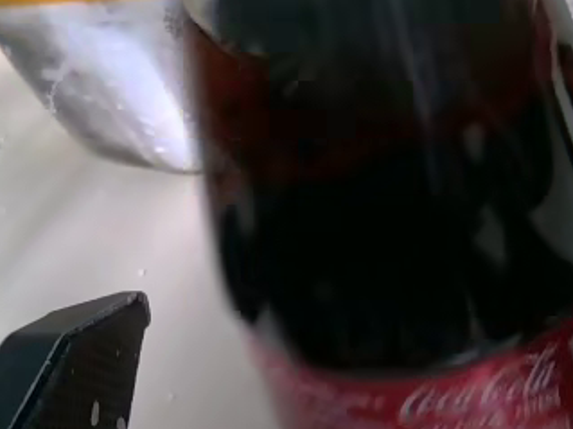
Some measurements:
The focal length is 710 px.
Seen from the camera, pixel 44,27 lies at a depth of 26.0 cm.
Checking pixel 394,350 against pixel 67,103, the farther from the camera turns out to be pixel 67,103.
Comparing pixel 396,343 and pixel 142,105, the smaller distance from the camera belongs to pixel 396,343.
The range from the camera to pixel 76,323 is 8.0 cm.
